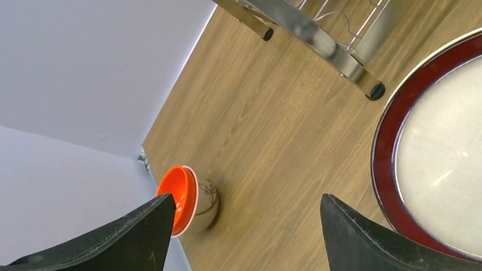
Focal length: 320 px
Query: Can you tell which is nearer the fingertips, the plate located at (443, 170) or the orange bowl located at (174, 185)?
Result: The hand is nearer to either the plate located at (443, 170) or the orange bowl located at (174, 185), and that one is the plate.
